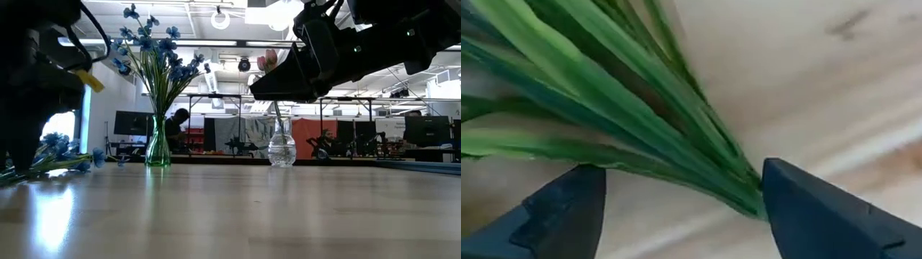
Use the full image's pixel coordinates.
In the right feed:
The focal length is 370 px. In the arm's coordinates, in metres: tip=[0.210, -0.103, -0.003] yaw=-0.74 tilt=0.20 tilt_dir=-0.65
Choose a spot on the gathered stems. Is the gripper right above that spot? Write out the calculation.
Gathered stems: pixel (727, 173)
Going straight down, the gripper lands at: (689, 178)
Offset right in the picture ≈ 0.011 m
Offset up in the picture ≈ 0.001 m
Picture right, in the arm's axes = (cos(yaw), sin(yaw)) = (cos(-0.74), sin(-0.74)) = (0.738, -0.674)
Picture up, in the arm's axes = (-sin(yaw), cos(yaw)) = (0.674, 0.738)
Move = offset right · picture right + offset up · picture up = 0.011 · (0.738, -0.674) + 0.001 · (0.674, 0.738) = (0.009, -0.007) m
Goal = tip + move = (0.210, -0.103) + (0.009, -0.007) = (0.219, -0.110) m
Distance to move = √(0.009² + (-0.007)²) = 0.011 m
Lined up (within 0.02 m)? 0.011 < 0.02, so yes
